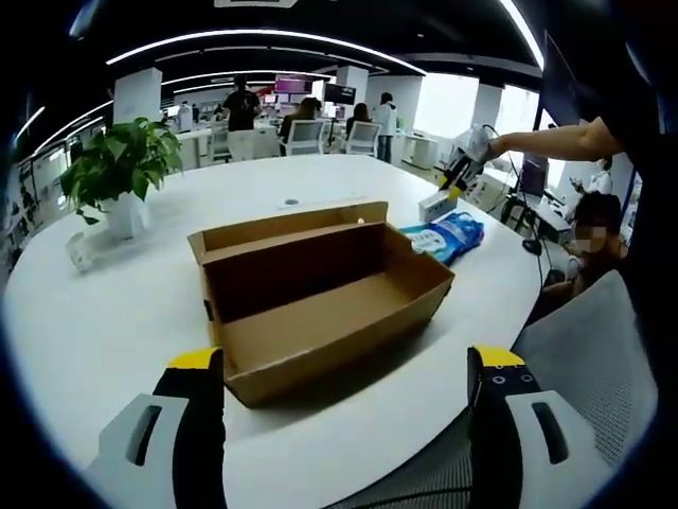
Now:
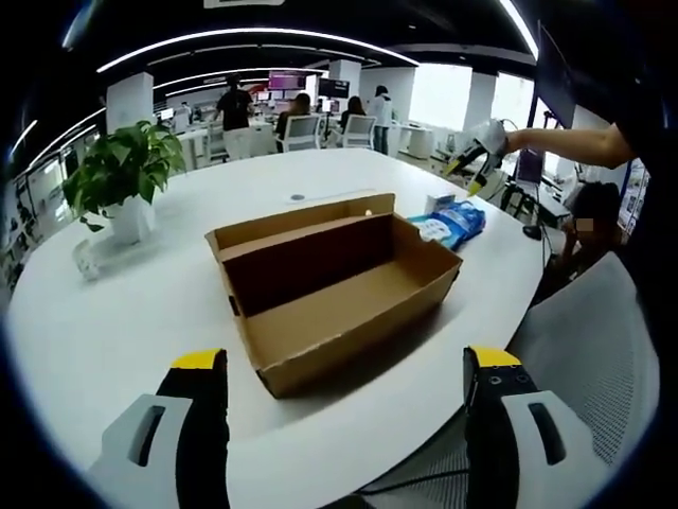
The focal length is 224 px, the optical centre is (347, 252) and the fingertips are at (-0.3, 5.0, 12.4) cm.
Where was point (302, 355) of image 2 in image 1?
[271, 367]
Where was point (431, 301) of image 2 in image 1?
[420, 316]
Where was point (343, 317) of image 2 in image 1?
[323, 329]
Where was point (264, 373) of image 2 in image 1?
[230, 383]
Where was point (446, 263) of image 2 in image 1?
[437, 277]
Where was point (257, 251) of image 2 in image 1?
[241, 255]
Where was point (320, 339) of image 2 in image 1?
[291, 352]
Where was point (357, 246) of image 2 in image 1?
[345, 255]
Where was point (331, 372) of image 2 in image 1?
[304, 385]
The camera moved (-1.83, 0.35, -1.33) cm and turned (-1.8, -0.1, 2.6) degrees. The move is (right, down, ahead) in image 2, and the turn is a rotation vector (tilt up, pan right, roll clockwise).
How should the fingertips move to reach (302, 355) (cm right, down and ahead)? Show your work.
In image 1: (271, 367)
Lens distortion: too large to triangulate
Depth by eye ≈ 17.0 cm
Right of the camera ≈ -3.7 cm
Down from the camera ≈ 8.6 cm
From the fingertips = (right, down, depth) - fingertips = (-3.7, 8.6, 17.0) - (-0.3, 5.0, 12.4) = (-3.4, 3.6, 4.6) cm
Would closing now pinch that exact spot? no
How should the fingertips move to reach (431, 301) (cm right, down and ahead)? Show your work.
In image 1: (420, 316)
Lens distortion: small
With the camera's turn undone = (420, 316) rotated by (1.8, 0.1, -2.6) degrees = (422, 305)
Disparity in x = 422 - 431 = -9 px, too small to triangulate
Depth by eye ≈ 29.1 cm
Right of the camera ≈ 11.8 cm
Down from the camera ≈ 6.9 cm
From the fingertips = (right, down, depth) - fingertips = (11.8, 6.9, 29.1) - (-0.3, 5.0, 12.4) = (12.1, 1.9, 16.7) cm
Would closing now pinch that exact spot? no
